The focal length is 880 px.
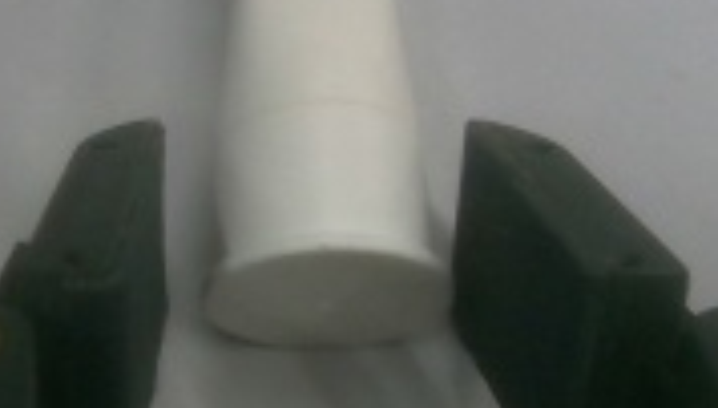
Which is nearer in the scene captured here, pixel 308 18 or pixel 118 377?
pixel 118 377

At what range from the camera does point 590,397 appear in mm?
69

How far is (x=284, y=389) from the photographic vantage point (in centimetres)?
10.5

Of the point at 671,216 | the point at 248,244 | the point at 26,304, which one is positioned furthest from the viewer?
the point at 671,216

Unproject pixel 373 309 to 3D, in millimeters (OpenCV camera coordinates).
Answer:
(1, 10, 88)

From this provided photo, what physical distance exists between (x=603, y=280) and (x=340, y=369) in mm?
46

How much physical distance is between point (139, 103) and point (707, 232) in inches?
3.07

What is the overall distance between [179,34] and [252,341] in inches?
1.93

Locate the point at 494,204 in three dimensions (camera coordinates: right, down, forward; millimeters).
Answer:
(12, 0, 84)

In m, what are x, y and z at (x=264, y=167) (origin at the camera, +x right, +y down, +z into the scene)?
(-0.010, -0.004, 0.094)

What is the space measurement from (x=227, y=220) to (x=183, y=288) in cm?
2.5

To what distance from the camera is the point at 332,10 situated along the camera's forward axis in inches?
3.85

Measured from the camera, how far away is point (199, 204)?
11.2cm

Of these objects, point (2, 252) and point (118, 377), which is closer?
point (118, 377)

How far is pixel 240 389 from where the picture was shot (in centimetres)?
10.5

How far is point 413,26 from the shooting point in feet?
0.435

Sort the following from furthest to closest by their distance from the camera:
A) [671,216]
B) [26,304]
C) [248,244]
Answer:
[671,216], [248,244], [26,304]

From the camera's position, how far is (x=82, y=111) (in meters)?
0.119

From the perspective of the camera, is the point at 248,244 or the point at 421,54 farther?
the point at 421,54

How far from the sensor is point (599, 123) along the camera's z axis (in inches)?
5.06

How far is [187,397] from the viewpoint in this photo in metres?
0.103

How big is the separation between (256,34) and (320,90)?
13 millimetres

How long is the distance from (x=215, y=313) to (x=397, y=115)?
0.028 meters
